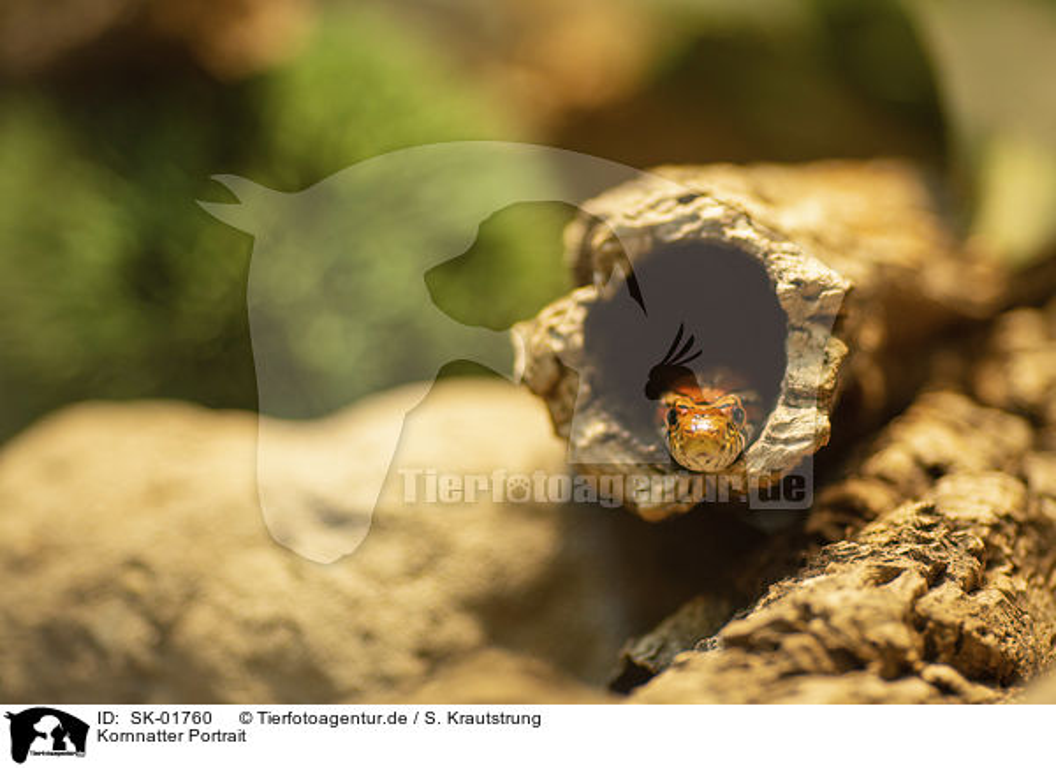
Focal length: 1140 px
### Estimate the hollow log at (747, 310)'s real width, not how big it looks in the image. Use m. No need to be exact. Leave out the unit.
0.07

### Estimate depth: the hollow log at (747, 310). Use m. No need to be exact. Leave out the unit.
0.24

